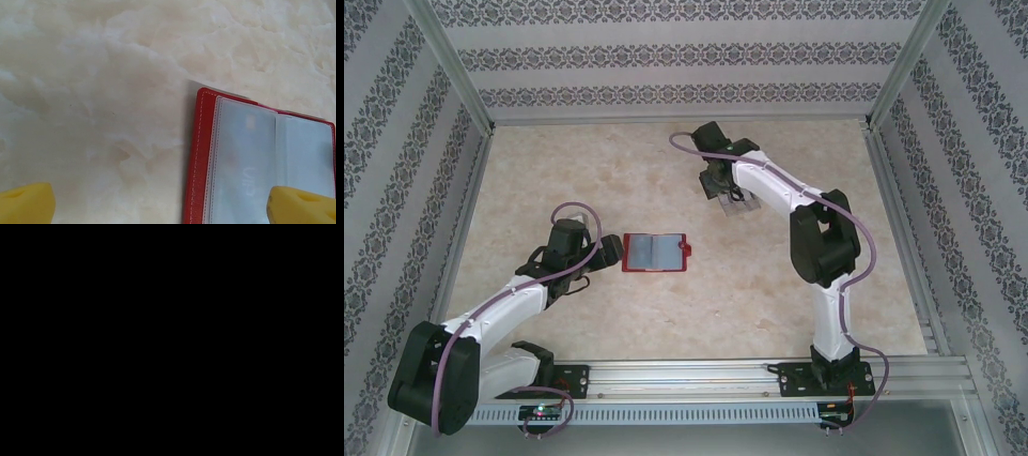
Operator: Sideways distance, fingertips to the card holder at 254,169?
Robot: right 0.069m
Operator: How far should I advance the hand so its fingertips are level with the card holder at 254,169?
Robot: about 0.070m
